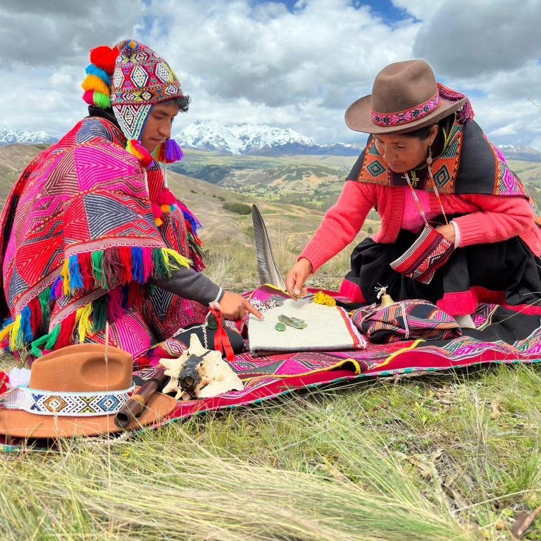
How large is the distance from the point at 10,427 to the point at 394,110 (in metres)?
2.37

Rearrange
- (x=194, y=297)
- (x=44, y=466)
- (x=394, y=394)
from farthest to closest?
(x=194, y=297)
(x=394, y=394)
(x=44, y=466)

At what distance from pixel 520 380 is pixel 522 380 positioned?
0.05 ft

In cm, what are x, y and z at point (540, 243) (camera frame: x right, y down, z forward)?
(184, -18, 326)

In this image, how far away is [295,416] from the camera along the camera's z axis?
6.75 feet

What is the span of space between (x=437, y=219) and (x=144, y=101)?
197cm

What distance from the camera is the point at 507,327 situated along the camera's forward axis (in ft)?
9.76

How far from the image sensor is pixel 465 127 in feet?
9.67

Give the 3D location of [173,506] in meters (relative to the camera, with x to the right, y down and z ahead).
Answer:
(-0.28, 0.67, 1.37)

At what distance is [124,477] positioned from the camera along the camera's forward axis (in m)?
1.61

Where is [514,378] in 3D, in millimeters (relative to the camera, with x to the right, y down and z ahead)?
(1170, 520, 2289)

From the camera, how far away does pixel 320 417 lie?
77.5 inches

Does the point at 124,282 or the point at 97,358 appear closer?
the point at 97,358

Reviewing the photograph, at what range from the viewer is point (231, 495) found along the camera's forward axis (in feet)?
4.58

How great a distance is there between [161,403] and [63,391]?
1.32 feet

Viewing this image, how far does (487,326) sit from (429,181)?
98 cm

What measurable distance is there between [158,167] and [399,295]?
1856mm

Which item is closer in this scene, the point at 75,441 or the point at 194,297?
the point at 75,441

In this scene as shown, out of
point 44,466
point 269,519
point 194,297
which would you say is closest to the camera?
point 269,519

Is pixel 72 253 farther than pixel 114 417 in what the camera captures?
Yes

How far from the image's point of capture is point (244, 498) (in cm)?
137

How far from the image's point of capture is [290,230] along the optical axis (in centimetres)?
1389

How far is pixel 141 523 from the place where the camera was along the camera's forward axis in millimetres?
1321
